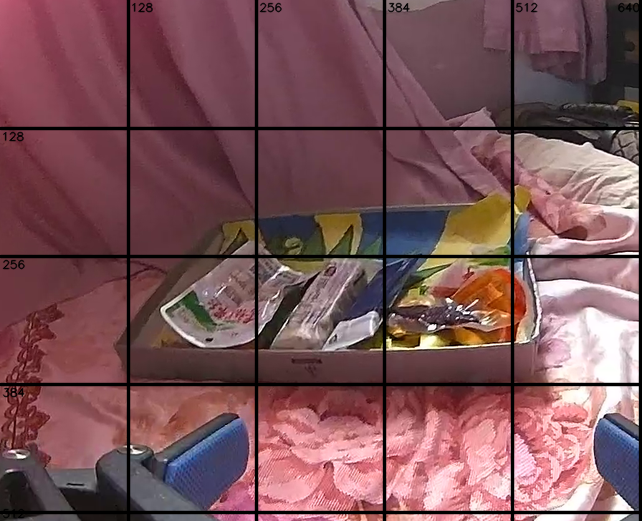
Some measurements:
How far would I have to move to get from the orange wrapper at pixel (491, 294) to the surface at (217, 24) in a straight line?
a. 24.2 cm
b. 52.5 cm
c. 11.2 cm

b

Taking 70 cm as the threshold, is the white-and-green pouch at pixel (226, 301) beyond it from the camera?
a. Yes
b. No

b

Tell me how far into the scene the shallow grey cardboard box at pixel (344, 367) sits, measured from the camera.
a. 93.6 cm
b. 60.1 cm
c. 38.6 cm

c

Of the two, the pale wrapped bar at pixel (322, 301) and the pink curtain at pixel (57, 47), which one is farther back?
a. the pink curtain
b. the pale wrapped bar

a

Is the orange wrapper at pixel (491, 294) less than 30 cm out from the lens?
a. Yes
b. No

b

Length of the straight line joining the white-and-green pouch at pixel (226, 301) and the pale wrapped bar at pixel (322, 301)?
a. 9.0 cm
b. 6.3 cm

a

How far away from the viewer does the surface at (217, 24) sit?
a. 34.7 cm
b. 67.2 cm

b

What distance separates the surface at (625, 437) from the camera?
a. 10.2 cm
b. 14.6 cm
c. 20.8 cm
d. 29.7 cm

a

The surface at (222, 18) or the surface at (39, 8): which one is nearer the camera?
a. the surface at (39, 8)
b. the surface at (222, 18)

a

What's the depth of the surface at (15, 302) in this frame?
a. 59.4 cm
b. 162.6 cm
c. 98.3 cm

a

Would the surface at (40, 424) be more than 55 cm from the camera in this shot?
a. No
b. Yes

a

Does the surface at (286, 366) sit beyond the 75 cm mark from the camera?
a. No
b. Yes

a

